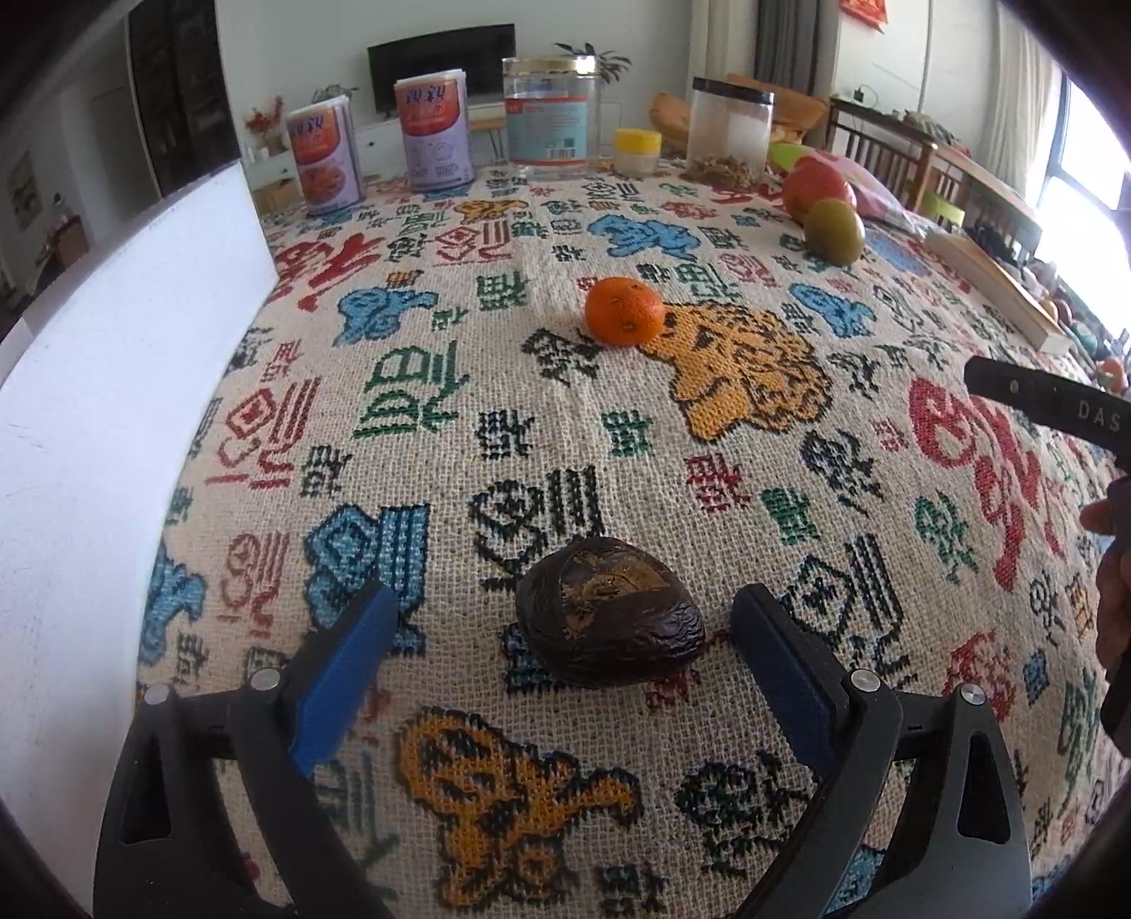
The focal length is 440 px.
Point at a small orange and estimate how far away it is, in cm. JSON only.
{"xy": [626, 314], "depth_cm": 16.5}
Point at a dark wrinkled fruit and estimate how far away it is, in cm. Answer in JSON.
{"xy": [606, 613], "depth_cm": 8.5}
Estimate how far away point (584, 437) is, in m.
0.148
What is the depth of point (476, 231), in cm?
26.4
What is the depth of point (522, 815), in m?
0.080
